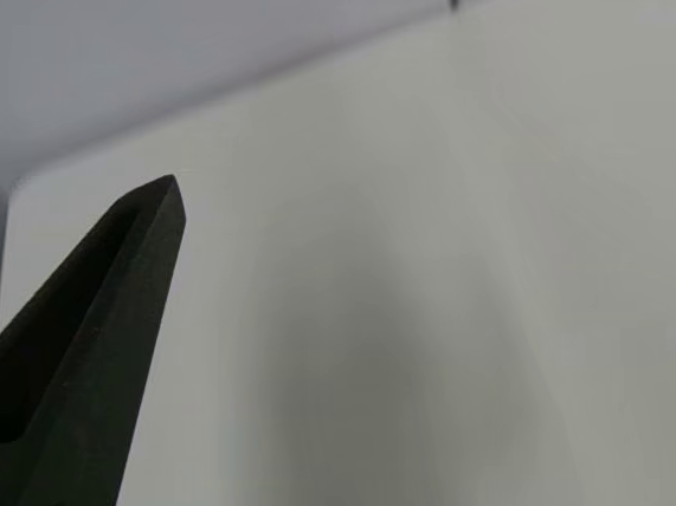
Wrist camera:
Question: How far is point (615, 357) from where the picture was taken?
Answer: It's roughly 38.5 centimeters from the lens.

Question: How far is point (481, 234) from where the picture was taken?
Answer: It's roughly 45.8 centimeters from the lens.

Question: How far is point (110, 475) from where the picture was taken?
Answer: It's roughly 9.2 centimeters from the lens.

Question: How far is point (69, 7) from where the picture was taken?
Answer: It's roughly 54.3 centimeters from the lens.

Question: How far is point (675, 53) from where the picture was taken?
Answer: It's roughly 48.4 centimeters from the lens.

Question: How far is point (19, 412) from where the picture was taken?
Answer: It's roughly 8.5 centimeters from the lens.

